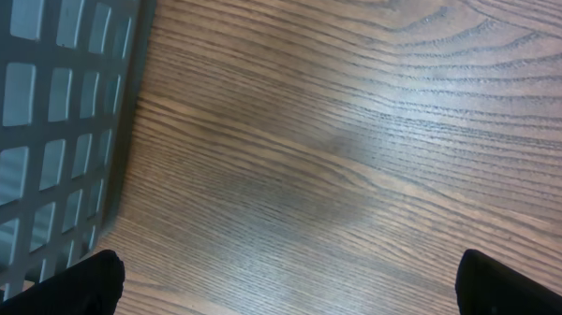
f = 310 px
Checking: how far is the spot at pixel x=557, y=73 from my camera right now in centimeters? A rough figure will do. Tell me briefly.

Looks like 21 cm.

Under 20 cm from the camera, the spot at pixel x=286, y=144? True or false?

false

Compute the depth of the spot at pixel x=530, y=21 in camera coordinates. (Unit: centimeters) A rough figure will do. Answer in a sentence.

The depth is 20 cm.

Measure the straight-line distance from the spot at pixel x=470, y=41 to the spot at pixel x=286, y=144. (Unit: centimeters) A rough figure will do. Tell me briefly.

roughly 15 cm

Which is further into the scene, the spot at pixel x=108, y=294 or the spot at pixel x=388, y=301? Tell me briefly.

The spot at pixel x=388, y=301.

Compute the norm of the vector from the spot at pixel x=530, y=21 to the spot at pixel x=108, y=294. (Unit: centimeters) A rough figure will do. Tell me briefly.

Around 28 cm, point to point.

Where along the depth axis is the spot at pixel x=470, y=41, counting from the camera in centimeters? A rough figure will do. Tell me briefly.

Maybe 21 cm.

